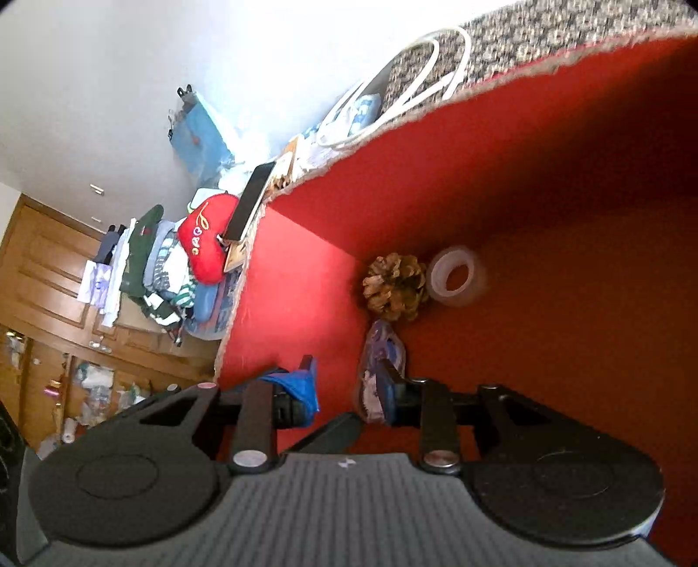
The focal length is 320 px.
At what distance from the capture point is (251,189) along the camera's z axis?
1.871ft

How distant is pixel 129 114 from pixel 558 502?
1.064m

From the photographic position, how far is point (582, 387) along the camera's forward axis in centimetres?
14.1

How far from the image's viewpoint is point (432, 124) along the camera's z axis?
13.2 centimetres

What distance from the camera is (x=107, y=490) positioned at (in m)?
0.039

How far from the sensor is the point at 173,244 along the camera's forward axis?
0.613 m

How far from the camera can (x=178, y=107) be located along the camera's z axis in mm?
627

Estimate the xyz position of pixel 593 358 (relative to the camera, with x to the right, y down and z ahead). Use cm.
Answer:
(13.9, 4.2, 14.2)

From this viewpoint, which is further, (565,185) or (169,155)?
(169,155)

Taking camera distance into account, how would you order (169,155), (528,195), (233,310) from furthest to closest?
(169,155) > (233,310) > (528,195)

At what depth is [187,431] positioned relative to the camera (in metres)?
0.063

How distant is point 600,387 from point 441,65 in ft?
1.332

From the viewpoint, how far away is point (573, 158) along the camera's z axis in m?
0.123

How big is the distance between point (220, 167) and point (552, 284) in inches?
27.99

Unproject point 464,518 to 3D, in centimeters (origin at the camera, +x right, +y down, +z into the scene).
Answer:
(1.9, 3.9, 4.1)

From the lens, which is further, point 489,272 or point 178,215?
point 178,215

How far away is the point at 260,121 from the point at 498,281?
0.676m

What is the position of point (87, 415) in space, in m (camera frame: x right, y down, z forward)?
(-1.941, 0.974, 1.675)

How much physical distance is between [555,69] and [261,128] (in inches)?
28.90

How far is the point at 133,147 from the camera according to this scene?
83.6 cm

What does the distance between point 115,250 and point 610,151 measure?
131.7cm

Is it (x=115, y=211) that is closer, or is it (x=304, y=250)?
(x=304, y=250)

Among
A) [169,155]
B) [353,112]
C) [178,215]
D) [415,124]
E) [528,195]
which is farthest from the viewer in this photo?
[178,215]
